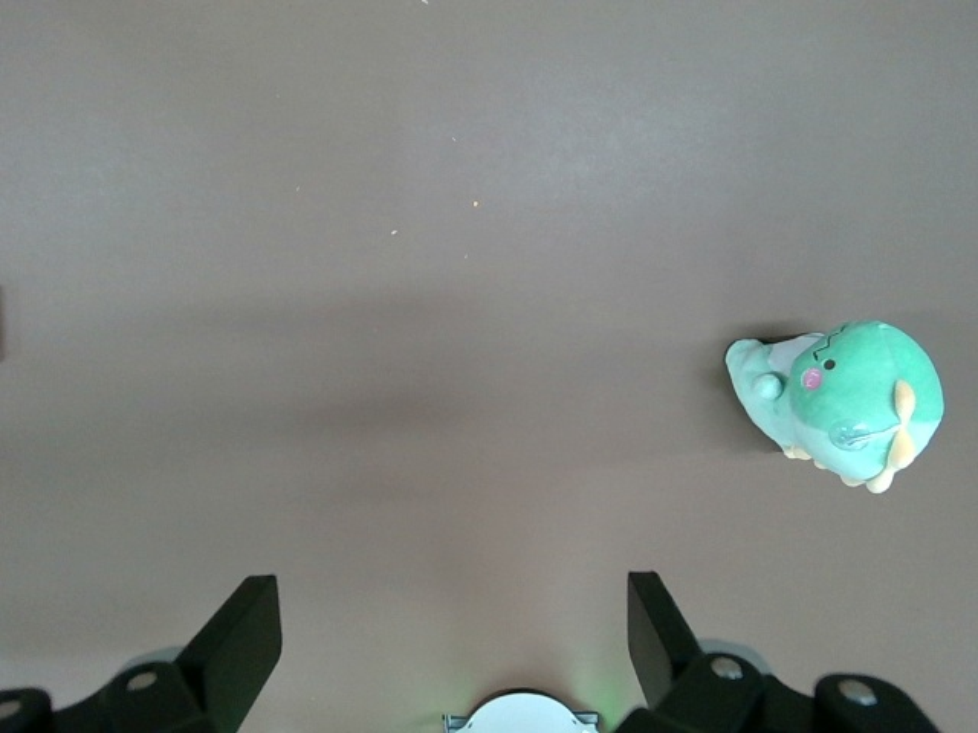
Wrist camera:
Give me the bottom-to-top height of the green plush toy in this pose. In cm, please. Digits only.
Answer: 18.2
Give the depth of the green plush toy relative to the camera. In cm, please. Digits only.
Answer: 43.2
